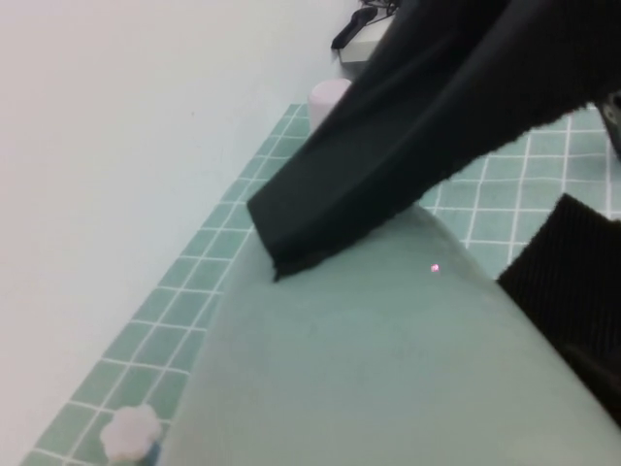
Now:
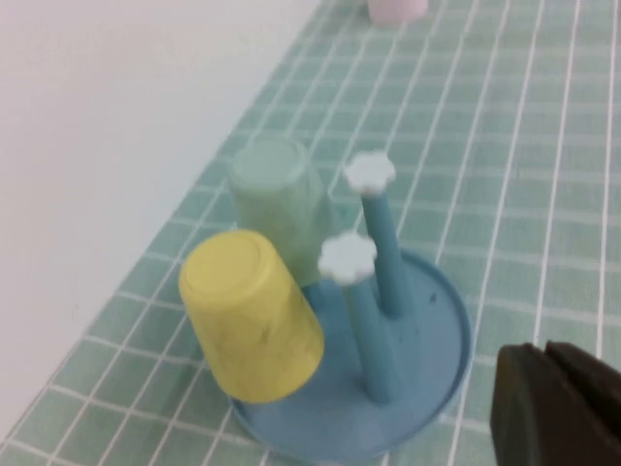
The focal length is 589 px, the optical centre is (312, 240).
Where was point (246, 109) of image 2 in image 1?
[171, 256]
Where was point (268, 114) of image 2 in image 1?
[193, 262]
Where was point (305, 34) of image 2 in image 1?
[244, 164]
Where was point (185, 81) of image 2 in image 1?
[88, 246]
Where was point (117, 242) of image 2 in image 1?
out of view
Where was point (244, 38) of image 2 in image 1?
[165, 186]
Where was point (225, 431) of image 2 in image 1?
out of view
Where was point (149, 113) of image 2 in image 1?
[38, 290]
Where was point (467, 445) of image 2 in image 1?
out of view
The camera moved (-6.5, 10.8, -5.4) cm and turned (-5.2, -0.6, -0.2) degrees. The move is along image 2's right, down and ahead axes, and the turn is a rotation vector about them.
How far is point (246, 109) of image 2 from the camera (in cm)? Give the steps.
Same point in image 1: (171, 256)
Lens distortion: small
With the camera's turn undone = (171, 256) rotated by (5.2, 0.6, 0.2) degrees = (177, 202)
Disparity in y = 202 - 109 = 93 px
Pixels from centre = 202 - 240 = -38 px
Depth = (focal length × move down - pixels from centre × move ahead) / disparity = (589 × 10.8 - (-38) × (-5.4)) / 93 = (6361.2 - 205.2) / 93 = 6156 / 93 = 66.2 cm
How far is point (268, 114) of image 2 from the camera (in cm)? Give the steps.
Same point in image 1: (193, 262)
Lens distortion: small
With the camera's turn undone = (193, 262) rotated by (5.2, 0.6, 0.2) degrees = (199, 208)
Disparity in y = 208 - 114 = 94 px
Pixels from centre = 208 - 240 = -32 px
Depth = (focal length × move down - pixels from centre × move ahead) / disparity = (589 × 10.8 - (-32) × (-5.4)) / 94 = (6361.2 - 172.8) / 94 = 6188.4 / 94 = 65.8 cm
